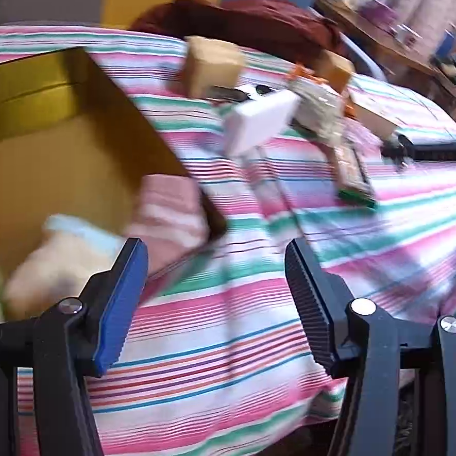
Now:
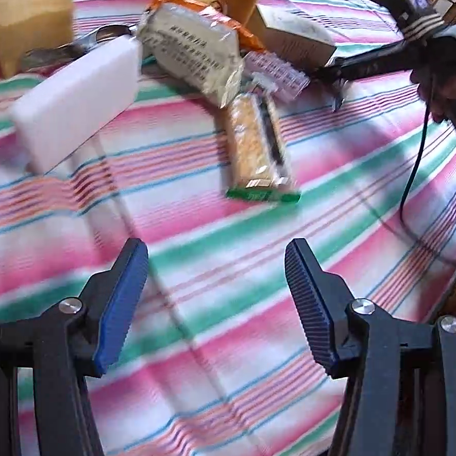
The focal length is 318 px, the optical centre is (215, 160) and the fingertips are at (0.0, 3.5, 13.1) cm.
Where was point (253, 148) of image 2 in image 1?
[350, 171]
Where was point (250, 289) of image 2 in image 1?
[350, 245]
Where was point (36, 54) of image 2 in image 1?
[215, 89]
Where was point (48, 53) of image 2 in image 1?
[222, 91]
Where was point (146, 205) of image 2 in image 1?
[292, 189]
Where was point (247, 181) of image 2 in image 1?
[349, 186]
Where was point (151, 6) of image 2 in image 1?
[291, 78]
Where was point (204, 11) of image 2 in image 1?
[324, 87]
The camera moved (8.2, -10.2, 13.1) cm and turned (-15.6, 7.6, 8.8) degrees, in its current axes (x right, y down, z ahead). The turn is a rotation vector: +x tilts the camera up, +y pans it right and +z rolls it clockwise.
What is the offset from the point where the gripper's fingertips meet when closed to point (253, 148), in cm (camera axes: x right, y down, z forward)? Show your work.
Match in image 1: (350, 171)
Lens distortion: small
Without the rotation = (350, 171) rotated by (15.6, -7.6, -8.8) degrees = (300, 67)
Shift in y = 67 - 148 = -81 px
Pixels from centre = 67 - 160 = -93 px
Depth = (focal length · move down - pixels from centre · move ahead) / shift = (318 · (-10.2) - (-93) · 13.1) / (-81) = (-3243.6 - (-1218.3)) / (-81) = -2025.3 / (-81) = 25.0 cm
Right of the camera = (x - centre x) · depth / focal length = (253 - 215) · 25.0 / 318 = 3.0 cm
Down from the camera = (y - centre y) · depth / focal length = (148 - 160) · 25.0 / 318 = -0.9 cm
Offset = (right, down, depth) - fingertips = (3.0, -0.9, 25.0) - (0.0, 3.5, 13.1) = (3.0, -4.4, 11.9) cm
Is that point where the fingertips would close? no
